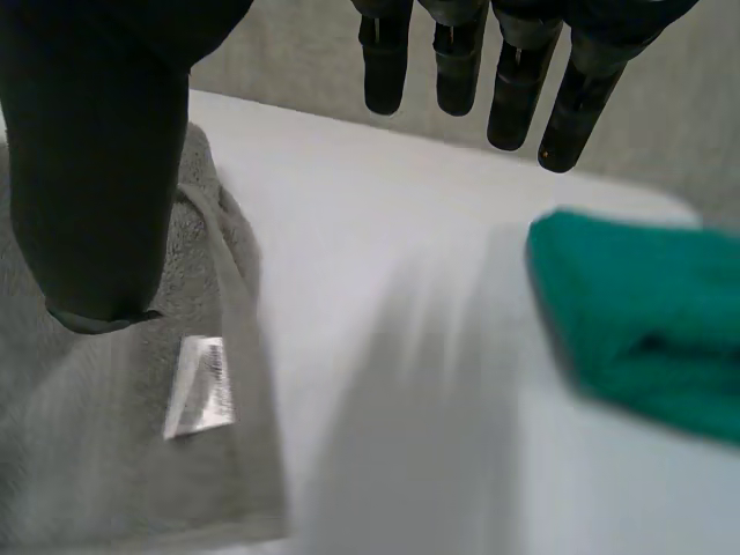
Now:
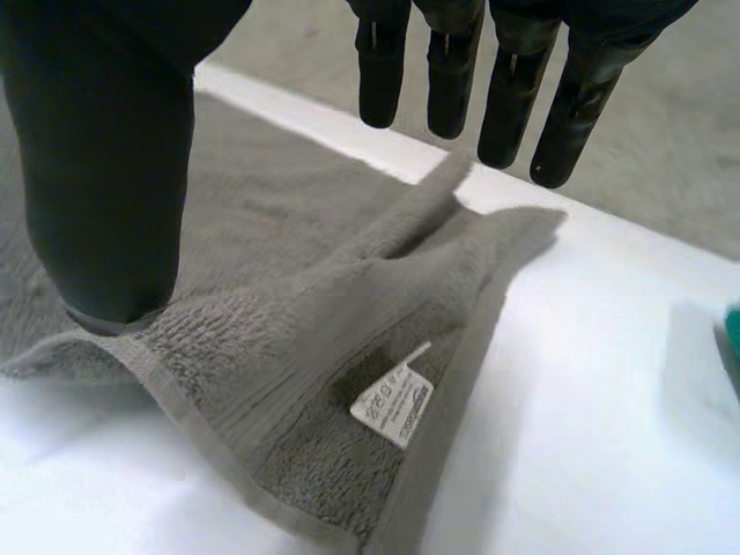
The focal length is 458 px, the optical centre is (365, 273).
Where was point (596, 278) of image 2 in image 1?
[420, 217]
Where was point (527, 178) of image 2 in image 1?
[363, 121]
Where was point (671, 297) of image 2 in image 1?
[491, 220]
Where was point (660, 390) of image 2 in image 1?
[467, 320]
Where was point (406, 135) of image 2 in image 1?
[235, 97]
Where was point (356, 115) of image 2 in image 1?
hidden
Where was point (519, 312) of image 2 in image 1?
[336, 275]
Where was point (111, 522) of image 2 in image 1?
out of view
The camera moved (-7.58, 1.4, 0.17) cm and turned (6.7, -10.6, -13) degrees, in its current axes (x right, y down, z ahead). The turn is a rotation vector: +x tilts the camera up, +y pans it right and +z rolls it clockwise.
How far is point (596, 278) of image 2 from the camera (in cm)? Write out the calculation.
Same point in image 1: (420, 217)
Lens distortion: small
Corrected for the turn = (420, 217) rotated by (-6.7, 10.6, 13) degrees = (513, 293)
Disparity in x = 513 − 596 = -83 px
Pixels from centre = 513 − 365 = 148 px
Depth = (focal length × move right − pixels from centre × move ahead) / disparity = (458 × (-7.58) − 148 × 0.17) / (-83) = (-3471.64 − 25.16) / (-83) = -3496.8 / (-83) = 42.1 cm
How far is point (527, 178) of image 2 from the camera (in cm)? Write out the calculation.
Same point in image 1: (363, 121)
Lens distortion: small
Corrected for the turn = (363, 121) rotated by (-6.7, 10.6, 13) degrees = (475, 188)
Disparity in x = 475 − 527 = -52 px
Pixels from centre = 475 − 365 = 110 px
Depth = (focal length × move right − pixels from centre × move ahead) / disparity = (458 × (-7.58) − 110 × 0.17) / (-52) = (-3471.64 − 18.7) / (-52) = -3490.34 / (-52) = 67.1 cm
